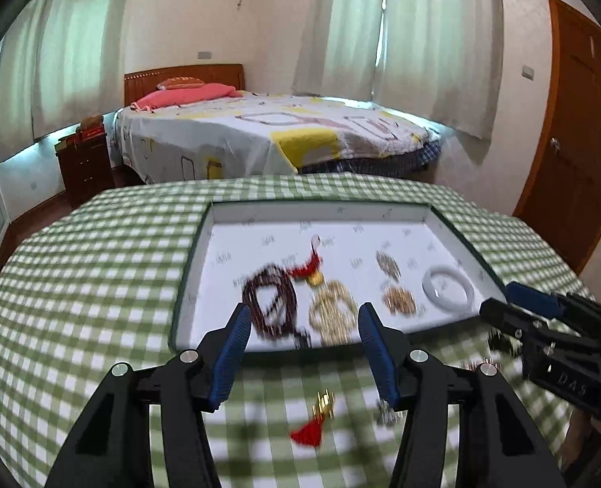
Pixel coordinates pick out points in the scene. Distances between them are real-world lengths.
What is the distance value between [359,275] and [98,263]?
326mm

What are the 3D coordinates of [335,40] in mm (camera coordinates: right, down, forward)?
(265, -1605, 1430)

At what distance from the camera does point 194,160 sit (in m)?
0.708

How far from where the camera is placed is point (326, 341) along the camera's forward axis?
0.190 metres

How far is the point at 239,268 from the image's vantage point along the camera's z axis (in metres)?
0.257

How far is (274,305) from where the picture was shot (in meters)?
0.218

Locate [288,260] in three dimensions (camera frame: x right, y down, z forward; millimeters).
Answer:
(-13, 18, 273)

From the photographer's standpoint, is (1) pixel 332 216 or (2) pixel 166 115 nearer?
(1) pixel 332 216

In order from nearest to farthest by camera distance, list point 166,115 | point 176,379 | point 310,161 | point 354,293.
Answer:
point 176,379
point 354,293
point 310,161
point 166,115

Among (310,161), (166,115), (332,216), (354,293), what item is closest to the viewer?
(354,293)

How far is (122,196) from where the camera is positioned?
41.9 centimetres

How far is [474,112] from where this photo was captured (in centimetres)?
110.5

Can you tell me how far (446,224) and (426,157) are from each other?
123.8 centimetres

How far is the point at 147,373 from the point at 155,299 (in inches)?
6.73

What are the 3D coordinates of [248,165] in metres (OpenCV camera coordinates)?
(-0.121, -0.184, 0.550)

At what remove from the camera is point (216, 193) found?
0.398 metres

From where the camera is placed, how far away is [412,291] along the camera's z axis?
245mm

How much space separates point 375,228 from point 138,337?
1.051ft

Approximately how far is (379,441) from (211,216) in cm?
30.5

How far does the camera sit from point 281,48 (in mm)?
1877

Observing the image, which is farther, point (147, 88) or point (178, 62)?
point (178, 62)

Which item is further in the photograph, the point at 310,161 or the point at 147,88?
the point at 147,88
